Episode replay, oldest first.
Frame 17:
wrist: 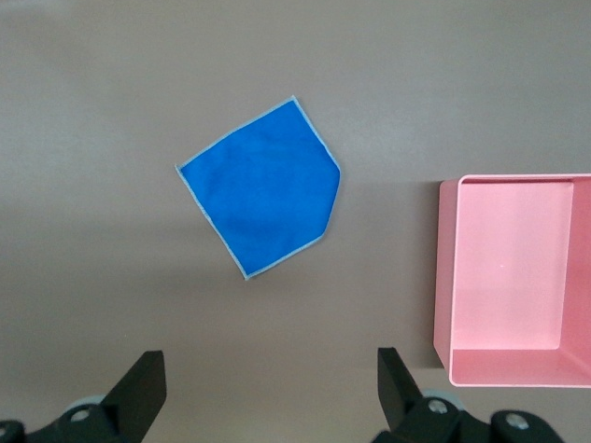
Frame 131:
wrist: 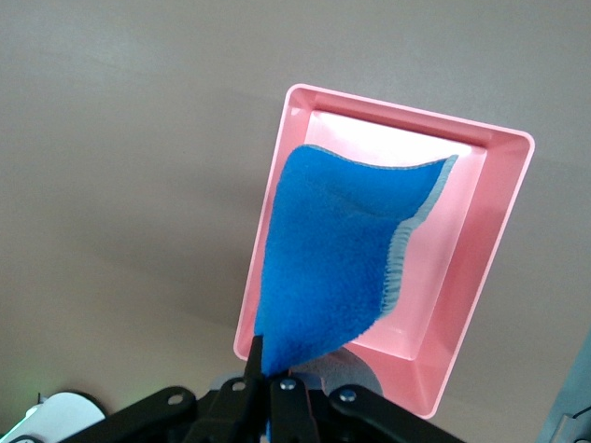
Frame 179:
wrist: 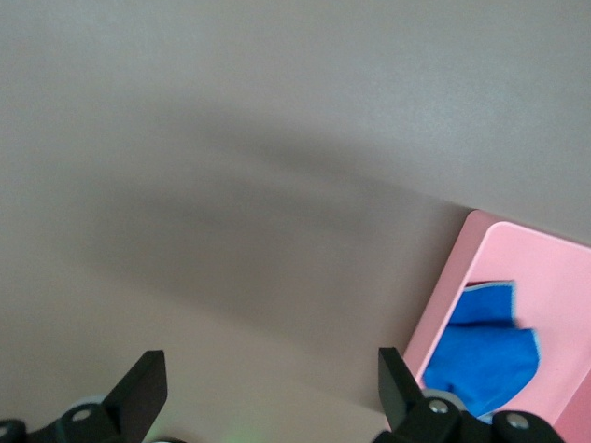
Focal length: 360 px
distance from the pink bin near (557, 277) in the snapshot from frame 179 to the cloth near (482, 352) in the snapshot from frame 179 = 5 inches
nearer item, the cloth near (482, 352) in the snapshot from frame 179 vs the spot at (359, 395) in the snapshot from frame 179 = the cloth near (482, 352) in the snapshot from frame 179
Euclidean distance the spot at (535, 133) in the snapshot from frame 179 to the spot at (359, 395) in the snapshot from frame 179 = 17 inches
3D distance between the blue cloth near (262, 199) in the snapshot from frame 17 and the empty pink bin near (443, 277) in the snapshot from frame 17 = 13 inches
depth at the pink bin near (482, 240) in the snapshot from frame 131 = 15 inches
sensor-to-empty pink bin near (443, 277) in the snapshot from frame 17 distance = 23 inches
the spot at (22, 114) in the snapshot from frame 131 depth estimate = 22 inches
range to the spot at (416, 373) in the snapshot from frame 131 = 18 inches
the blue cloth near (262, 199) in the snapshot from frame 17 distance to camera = 25 inches
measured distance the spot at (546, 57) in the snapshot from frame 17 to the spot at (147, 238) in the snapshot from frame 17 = 29 inches
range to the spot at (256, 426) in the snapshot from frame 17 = 27 inches
